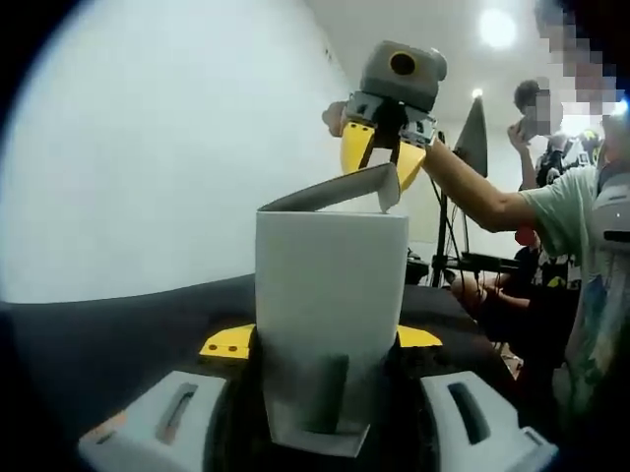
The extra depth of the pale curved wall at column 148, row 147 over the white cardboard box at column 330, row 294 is 9.4 in.
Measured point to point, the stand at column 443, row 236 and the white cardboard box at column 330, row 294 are 37.3 in apart.
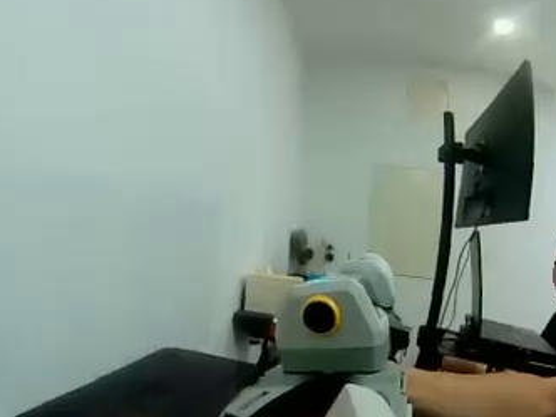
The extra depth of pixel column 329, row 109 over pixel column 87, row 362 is 78.5 in.
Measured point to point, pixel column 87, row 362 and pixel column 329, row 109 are 92.2 in apart.
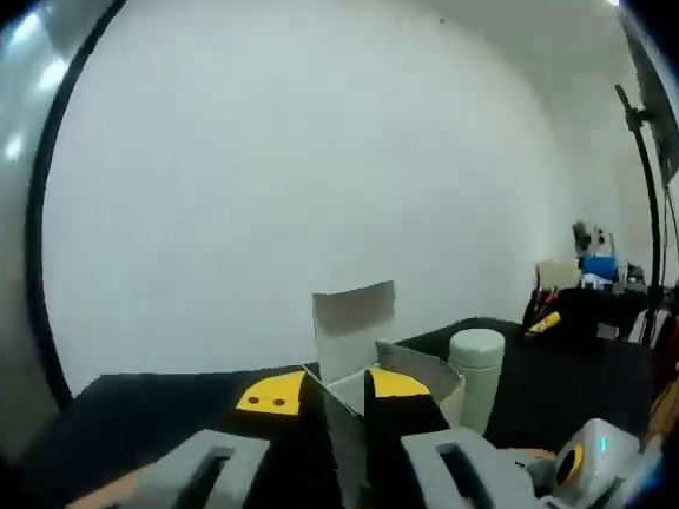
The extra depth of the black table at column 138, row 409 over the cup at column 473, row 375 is 3.7 in.
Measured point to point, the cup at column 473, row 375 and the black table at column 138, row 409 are 21.4 in apart.
